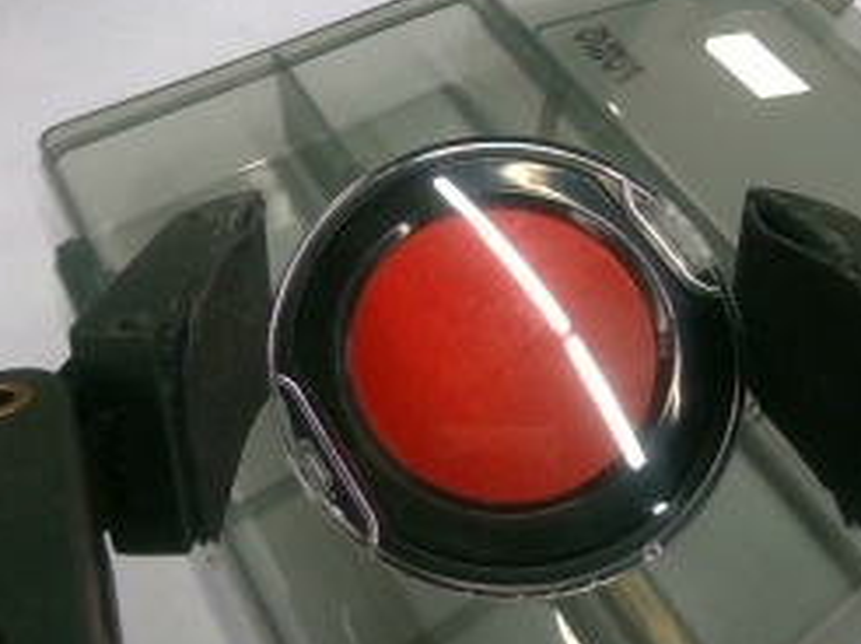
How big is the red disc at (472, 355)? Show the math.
Physical size: about 3.5 cm
Edge pixels: (348, 355), (656, 355)
Size in pixels = 656 - 348 = 308 px
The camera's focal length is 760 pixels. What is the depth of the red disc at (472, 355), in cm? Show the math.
Distance = focal length * physical size / size in pixels = 760 * 3.5 / 308 = 8.6 cm
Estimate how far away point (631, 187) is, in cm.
9.3
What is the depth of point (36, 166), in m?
0.23
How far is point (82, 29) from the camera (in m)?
0.27
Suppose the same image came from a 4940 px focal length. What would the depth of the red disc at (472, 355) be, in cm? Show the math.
Distance = focal length * physical size / size in pixels = 4940 * 3.5 / 308 = 56.1 cm
